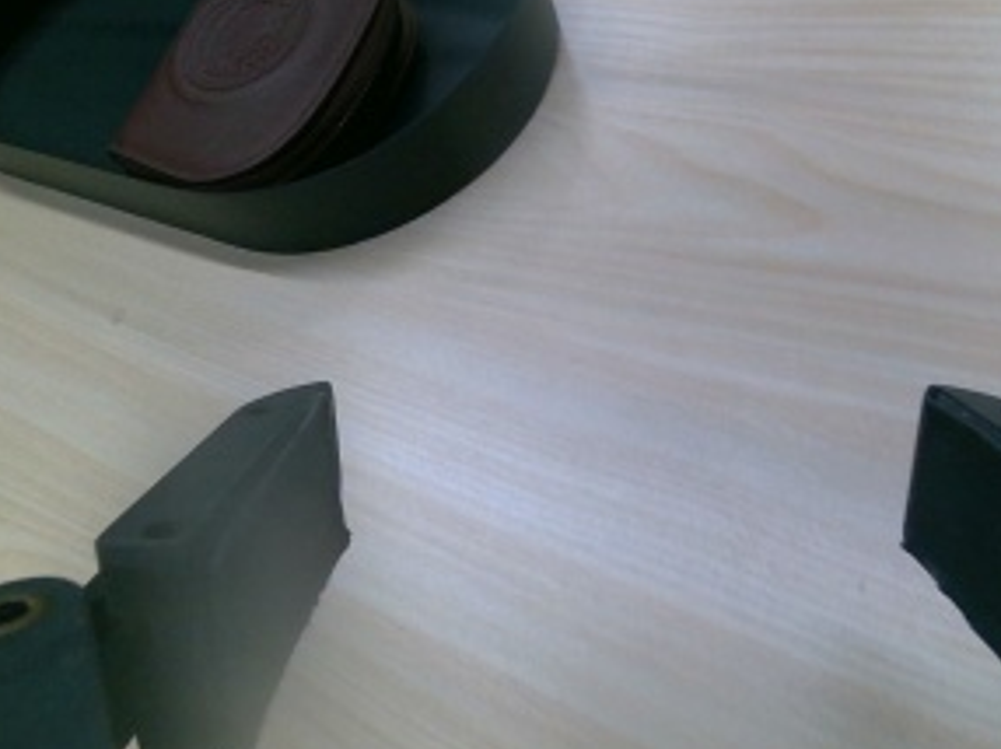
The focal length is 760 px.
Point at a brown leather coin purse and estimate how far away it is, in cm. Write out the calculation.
Location: (274, 82)
Edge pixels: (155, 73), (404, 73)
Span in the image = 404 − 155 = 249 px
True span ≈ 8.5 cm
Distance = focal length × true span ÷ span in the image = 760 × 8.5 ÷ 249 = 25.9 cm
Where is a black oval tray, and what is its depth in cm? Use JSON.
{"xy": [47, 36], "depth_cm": 36.1}
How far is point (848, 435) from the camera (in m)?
0.17
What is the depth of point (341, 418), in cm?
20.7
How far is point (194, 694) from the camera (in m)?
0.07
